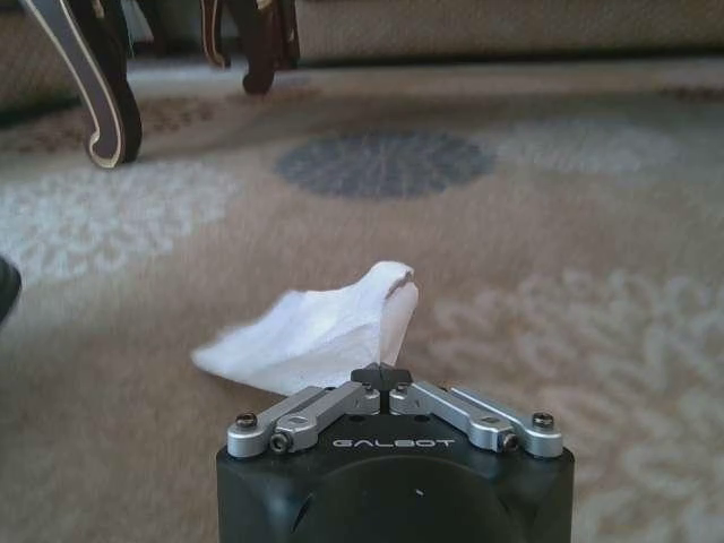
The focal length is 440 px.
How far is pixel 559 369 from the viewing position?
0.316 m

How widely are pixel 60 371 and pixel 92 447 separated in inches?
3.71

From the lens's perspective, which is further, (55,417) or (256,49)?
(256,49)

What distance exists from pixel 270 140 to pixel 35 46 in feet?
2.607

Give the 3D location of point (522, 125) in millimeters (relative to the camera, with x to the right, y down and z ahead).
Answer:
(335, -302, 892)

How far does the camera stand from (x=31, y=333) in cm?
38.8

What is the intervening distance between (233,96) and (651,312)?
129.3cm

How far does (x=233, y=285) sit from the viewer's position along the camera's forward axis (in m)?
0.436

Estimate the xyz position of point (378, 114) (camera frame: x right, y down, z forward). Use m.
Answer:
(0.051, -0.373, 1.034)

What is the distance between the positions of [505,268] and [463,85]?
1.052 metres

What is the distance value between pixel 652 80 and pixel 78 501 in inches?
60.14

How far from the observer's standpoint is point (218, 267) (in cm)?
46.9

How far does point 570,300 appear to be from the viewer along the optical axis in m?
0.386

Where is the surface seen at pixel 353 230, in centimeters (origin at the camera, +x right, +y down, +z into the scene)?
(-0.3, -5.2, 52.7)

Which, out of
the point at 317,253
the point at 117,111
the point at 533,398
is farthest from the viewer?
the point at 117,111

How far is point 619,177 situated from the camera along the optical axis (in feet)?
2.052

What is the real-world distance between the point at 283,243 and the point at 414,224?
0.156 meters

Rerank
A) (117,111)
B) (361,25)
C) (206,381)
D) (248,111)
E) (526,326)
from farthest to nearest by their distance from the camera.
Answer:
(361,25) → (248,111) → (117,111) → (526,326) → (206,381)

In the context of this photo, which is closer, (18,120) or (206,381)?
(206,381)

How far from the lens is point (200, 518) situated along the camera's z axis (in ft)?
0.778

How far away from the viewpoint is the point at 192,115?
3.753 ft

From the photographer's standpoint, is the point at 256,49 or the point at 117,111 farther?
the point at 256,49

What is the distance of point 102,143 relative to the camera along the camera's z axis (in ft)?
2.552
